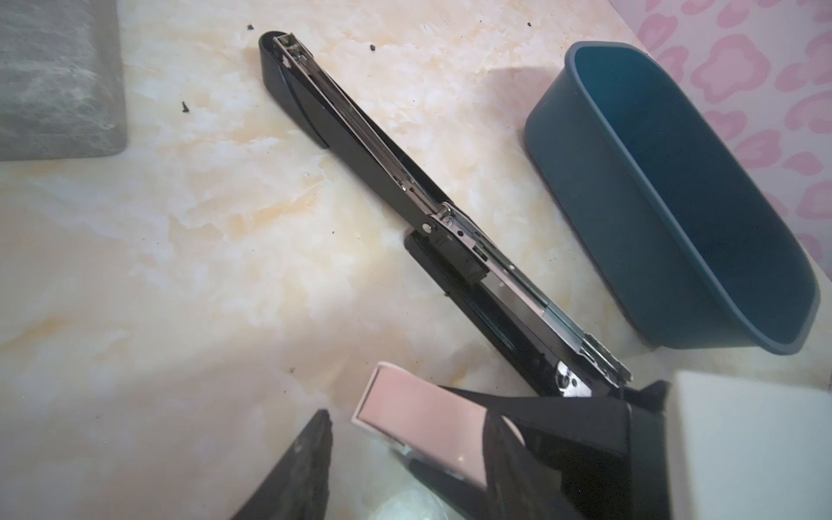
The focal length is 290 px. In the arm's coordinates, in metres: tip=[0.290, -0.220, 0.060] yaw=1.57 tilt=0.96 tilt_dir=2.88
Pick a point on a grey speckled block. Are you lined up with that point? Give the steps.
Grey speckled block: pixel (62, 87)
Spot straight below the gripper: (385, 425)
Offset right in the picture: about -0.135 m
Offset up in the picture: about 0.112 m
Picture right, in the arm's axes = (cos(yaw), sin(yaw)) = (cos(1.57), sin(1.57)) = (0.001, 1.000)
Picture up, in the arm's axes = (-sin(yaw), cos(yaw)) = (-1.000, 0.001)
Move = offset right * picture right + offset up * picture up = -0.135 * (0.001, 1.000) + 0.112 * (-1.000, 0.001) = (-0.112, -0.135) m
New position = tip + move = (0.290, -0.220) + (-0.112, -0.135) = (0.178, -0.355) m
Distance to move = sqrt((-0.112)^2 + (-0.135)^2) = 0.175 m
Lined up (within 0.02 m)? 0.175 >= 0.02, so no
